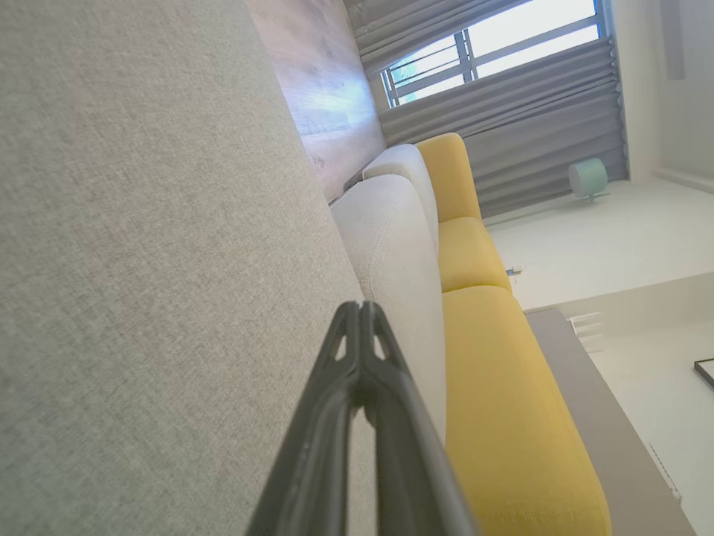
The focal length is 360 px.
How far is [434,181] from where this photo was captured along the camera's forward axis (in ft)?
8.983

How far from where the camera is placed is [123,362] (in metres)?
0.127

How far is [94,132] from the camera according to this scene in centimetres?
14.1

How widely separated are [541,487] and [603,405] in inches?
26.44

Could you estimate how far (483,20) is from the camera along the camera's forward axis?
10.254 ft

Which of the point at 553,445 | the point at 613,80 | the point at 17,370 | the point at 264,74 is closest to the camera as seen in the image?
the point at 17,370

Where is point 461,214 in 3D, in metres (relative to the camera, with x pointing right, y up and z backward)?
(0.784, 0.406, -2.760)

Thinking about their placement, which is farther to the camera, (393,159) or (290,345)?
(393,159)

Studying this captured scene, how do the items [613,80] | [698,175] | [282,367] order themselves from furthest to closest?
1. [613,80]
2. [698,175]
3. [282,367]

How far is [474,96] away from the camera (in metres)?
3.290

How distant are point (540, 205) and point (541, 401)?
2936 mm

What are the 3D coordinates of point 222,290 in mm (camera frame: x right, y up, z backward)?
(-68, -11, -183)

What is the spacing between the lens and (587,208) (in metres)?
2.979

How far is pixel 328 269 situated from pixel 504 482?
75.1 cm

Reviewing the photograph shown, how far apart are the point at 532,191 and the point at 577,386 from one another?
257.8 centimetres

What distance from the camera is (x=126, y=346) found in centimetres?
13.0

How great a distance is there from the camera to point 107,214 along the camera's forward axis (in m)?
0.137

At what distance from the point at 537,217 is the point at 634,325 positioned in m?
1.574

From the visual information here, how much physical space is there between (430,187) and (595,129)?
78.59 inches

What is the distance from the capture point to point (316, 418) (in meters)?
0.065

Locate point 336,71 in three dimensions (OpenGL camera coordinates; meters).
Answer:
(-0.127, 1.207, -2.276)

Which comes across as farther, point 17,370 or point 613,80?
point 613,80

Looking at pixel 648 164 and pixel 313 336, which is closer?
pixel 313 336
